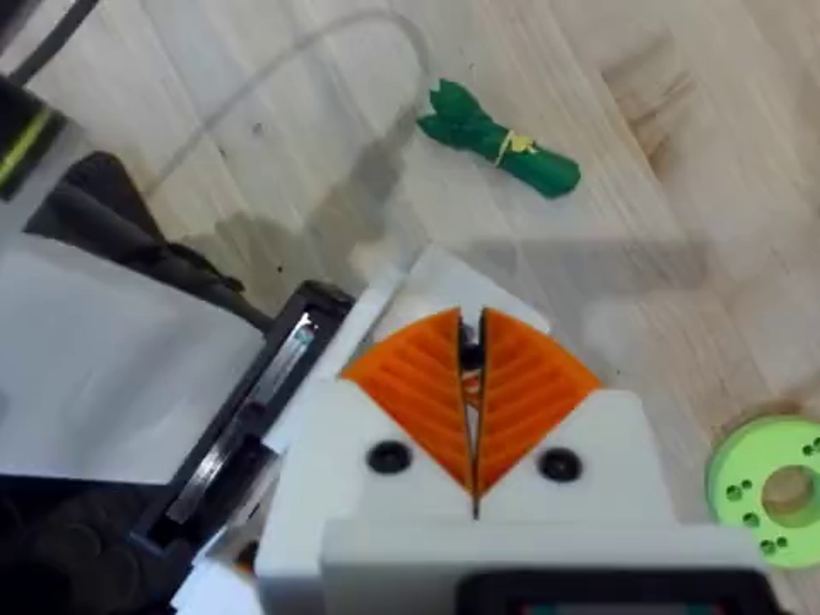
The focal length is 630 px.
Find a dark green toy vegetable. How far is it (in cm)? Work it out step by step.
Pixel: (499, 140)
Opposite edges: (429, 102), (577, 184)
Apparent size = √((577 - 429)² + (184 - 102)²) = 169 px
Physical size ≈ 9.7 cm
Depth = focal length · physical size / apparent size = 630 · 9.7 / 169 = 36.2 cm
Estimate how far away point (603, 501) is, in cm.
12.6
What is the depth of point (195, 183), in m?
0.396
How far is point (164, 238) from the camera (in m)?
0.399
